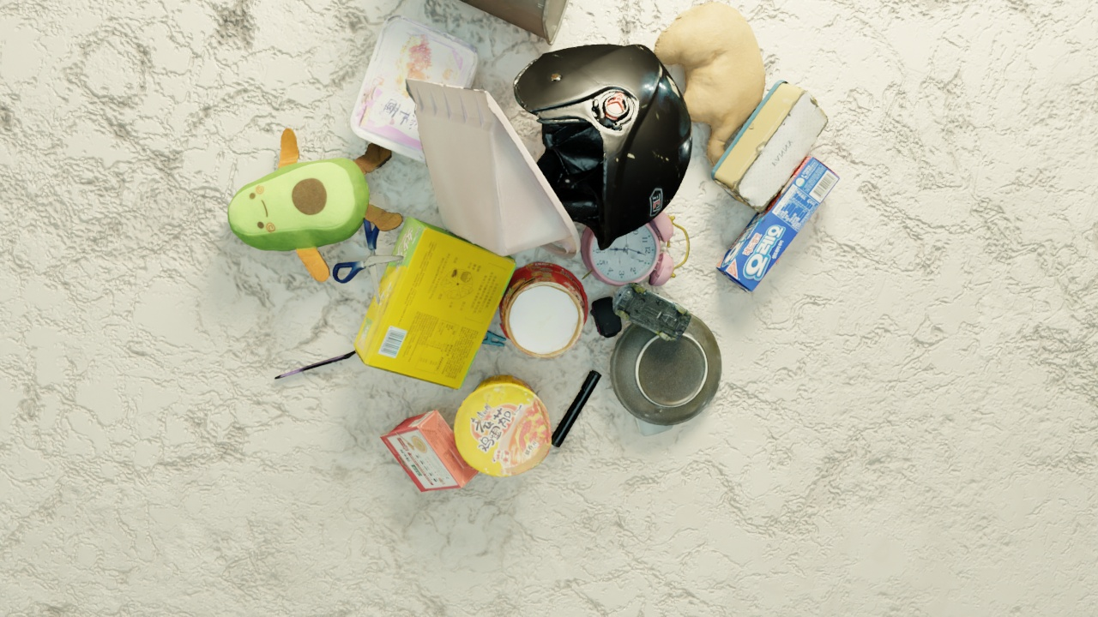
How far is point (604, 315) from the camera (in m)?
1.139
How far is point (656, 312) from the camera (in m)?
1.113
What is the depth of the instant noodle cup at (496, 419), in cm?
115.4
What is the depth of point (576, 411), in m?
1.191
